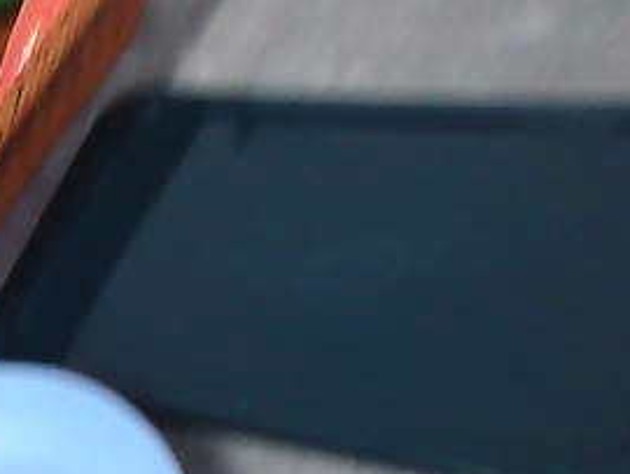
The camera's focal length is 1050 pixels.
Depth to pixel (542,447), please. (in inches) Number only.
13.1
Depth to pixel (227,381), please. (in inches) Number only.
14.9
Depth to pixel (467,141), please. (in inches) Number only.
16.4
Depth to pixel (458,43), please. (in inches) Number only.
18.0
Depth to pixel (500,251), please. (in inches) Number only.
15.1
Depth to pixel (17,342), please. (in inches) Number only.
16.3
